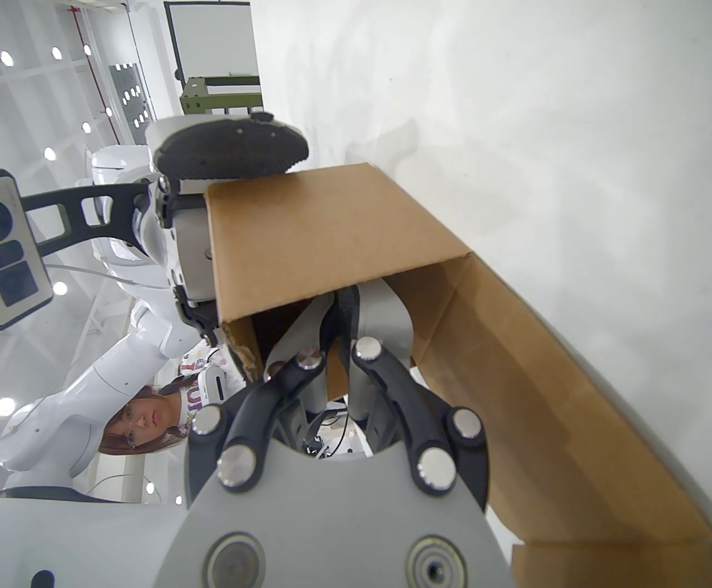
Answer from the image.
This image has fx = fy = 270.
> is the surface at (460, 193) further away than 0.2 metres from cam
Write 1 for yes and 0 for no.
0
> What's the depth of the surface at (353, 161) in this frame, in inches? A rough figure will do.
Around 7 inches
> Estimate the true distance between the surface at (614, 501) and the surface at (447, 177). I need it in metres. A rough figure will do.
Around 0.11 metres
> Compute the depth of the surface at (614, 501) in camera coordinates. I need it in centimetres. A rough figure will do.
Around 6 centimetres
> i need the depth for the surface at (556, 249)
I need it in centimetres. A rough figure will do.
Around 7 centimetres
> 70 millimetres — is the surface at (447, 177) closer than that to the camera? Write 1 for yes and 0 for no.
0
